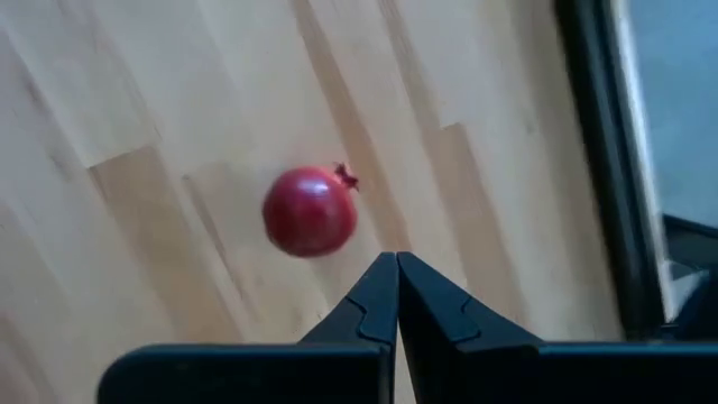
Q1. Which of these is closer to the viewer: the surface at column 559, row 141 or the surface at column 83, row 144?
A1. The surface at column 83, row 144

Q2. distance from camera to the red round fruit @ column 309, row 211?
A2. Roughly 18.7 cm

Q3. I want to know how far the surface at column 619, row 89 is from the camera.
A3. Roughly 20.8 cm

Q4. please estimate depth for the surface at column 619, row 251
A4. Roughly 24.1 cm

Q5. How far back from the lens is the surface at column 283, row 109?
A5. Roughly 20.0 cm

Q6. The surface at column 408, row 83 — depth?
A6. Roughly 20.7 cm

